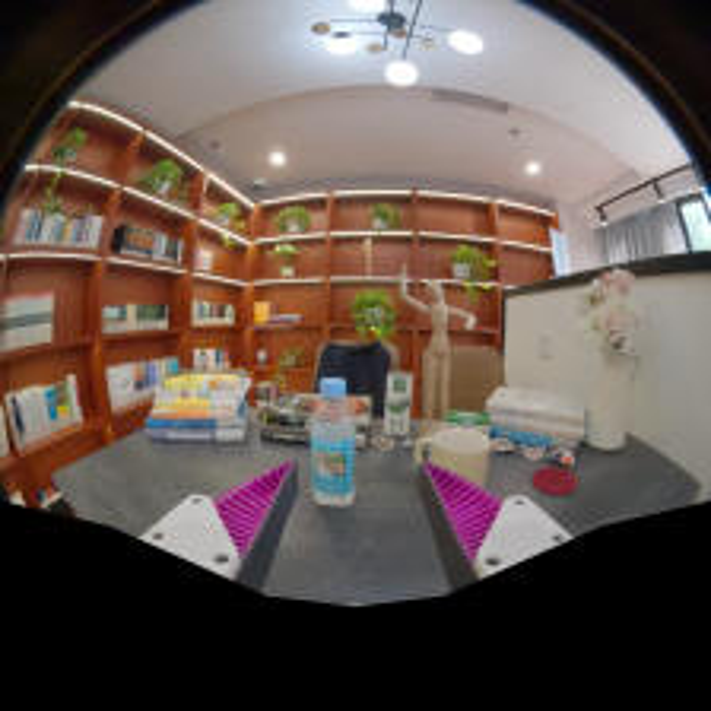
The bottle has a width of 5.1 cm.
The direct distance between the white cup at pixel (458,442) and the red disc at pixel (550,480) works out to 18.7 cm.
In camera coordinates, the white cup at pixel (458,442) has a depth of 37.4 cm.
